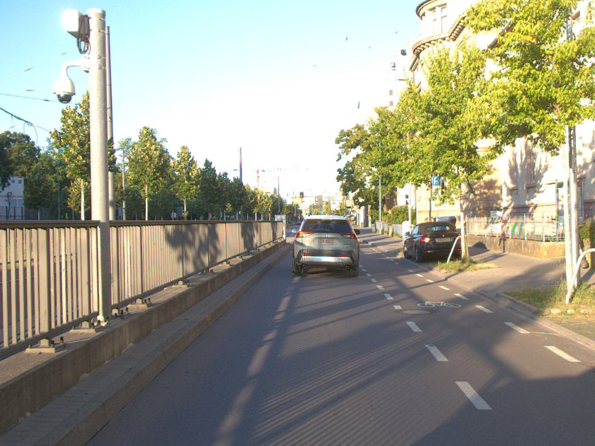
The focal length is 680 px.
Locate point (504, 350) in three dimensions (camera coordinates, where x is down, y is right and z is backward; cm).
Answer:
(145, 248, -802)

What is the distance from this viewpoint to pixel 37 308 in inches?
212

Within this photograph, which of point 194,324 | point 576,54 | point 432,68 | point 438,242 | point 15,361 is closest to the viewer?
point 15,361

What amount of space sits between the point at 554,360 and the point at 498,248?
21506 mm

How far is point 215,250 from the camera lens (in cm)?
1422

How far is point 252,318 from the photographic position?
1053 cm

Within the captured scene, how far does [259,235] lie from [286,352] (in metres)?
16.7

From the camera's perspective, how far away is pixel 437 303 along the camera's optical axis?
487 inches

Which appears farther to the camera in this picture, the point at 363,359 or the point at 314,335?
the point at 314,335

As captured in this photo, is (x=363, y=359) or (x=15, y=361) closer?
(x=15, y=361)

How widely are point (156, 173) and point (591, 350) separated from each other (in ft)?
103

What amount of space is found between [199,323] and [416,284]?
27.3ft

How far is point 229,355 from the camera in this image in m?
7.72

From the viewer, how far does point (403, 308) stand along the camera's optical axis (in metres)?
11.9

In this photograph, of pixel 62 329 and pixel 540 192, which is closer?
pixel 62 329

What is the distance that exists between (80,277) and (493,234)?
2616 centimetres

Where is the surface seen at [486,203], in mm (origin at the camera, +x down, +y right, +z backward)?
(-1146, 11793, -41772)

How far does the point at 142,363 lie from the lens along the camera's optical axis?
6545 millimetres

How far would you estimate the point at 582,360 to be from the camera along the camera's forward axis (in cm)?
739

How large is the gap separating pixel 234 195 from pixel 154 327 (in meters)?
59.8

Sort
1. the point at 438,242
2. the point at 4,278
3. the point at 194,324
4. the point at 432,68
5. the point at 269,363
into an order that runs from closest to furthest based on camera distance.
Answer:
1. the point at 4,278
2. the point at 269,363
3. the point at 194,324
4. the point at 432,68
5. the point at 438,242

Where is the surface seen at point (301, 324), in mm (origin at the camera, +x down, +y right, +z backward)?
(1417, 55, -10048)

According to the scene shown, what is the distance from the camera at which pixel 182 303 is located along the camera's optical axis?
9.91m
